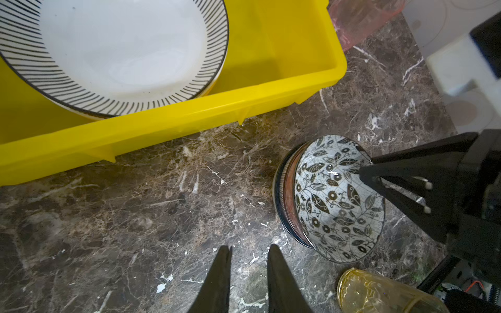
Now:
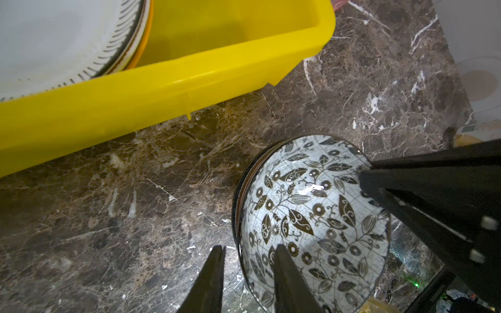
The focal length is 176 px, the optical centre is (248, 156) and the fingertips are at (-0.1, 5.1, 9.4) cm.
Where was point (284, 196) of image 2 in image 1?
[308, 183]
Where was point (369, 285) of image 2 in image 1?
[373, 240]
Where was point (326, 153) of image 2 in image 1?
[340, 150]
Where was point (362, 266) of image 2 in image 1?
[367, 230]
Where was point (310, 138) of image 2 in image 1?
[332, 137]
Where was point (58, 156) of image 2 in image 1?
[150, 145]
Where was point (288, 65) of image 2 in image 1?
[313, 91]
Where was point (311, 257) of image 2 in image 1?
[329, 228]
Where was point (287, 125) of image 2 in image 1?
[307, 134]
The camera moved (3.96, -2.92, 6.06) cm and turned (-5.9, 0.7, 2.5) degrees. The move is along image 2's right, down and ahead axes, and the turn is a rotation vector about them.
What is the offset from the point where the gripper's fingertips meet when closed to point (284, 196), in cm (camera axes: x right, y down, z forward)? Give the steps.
Match in image 1: (308, 183)
Lens distortion: small
Corrected for the turn = (308, 183) rotated by (5.9, -0.7, -2.5) degrees = (306, 162)
Shift in y = 162 - 196 = -34 px
Pixels from centre = 162 - 156 = 6 px
Depth = (focal length * move down - pixels from centre * move ahead) / shift = (176 * (-2.92) - 6 * 6.06) / (-34) = (-513.92 - 36.36) / (-34) = -550.28 / (-34) = 16.2 cm
Right of the camera: about 3.2 cm
Down from the camera: about 3.5 cm
Offset = (right, down, depth) - fingertips = (3.2, 3.5, 16.2) - (-0.1, 5.1, 9.4) = (3.3, -1.6, 6.8) cm
Would the fingertips close on that exact spot? no
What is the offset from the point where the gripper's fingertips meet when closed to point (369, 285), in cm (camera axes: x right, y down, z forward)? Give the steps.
Match in image 1: (373, 240)
Lens distortion: small
Corrected for the turn = (373, 240) rotated by (5.9, -0.7, -2.5) degrees = (368, 213)
Shift in y = 213 - 285 = -72 px
Pixels from centre = 213 - 156 = 57 px
Depth = (focal length * move down - pixels from centre * move ahead) / shift = (176 * (-2.92) - 57 * 6.06) / (-72) = (-513.92 - 345.42) / (-72) = -859.34 / (-72) = 11.9 cm
Right of the camera: about 8.2 cm
Down from the camera: about 8.2 cm
Offset = (right, down, depth) - fingertips = (8.2, 8.2, 11.9) - (-0.1, 5.1, 9.4) = (8.3, 3.1, 2.5) cm
Would the fingertips close on that exact spot? no
